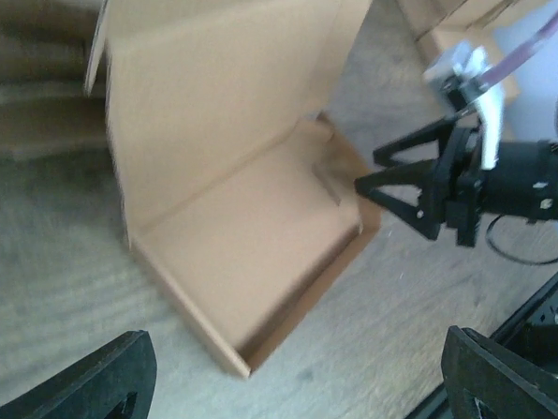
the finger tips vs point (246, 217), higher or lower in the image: lower
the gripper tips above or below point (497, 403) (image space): above
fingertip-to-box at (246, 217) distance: 0.244 m
